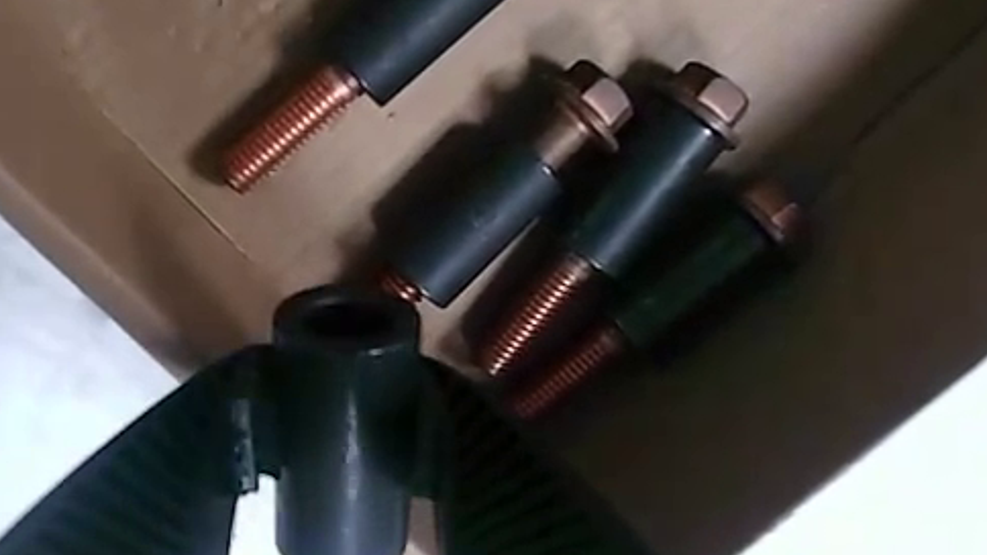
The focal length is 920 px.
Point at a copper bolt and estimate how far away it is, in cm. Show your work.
Position in the image: (331, 88)
Edges: (227, 183), (346, 74)
Apparent span = sqrt((346 - 227)^2 + (183 - 74)^2) = 161 px
True span: about 3.1 cm
Distance = focal length * true span / apparent span = 920 * 3.1 / 161 = 17.7 cm
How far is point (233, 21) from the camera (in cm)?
17.5
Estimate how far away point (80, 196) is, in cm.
14.6
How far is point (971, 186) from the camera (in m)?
0.168
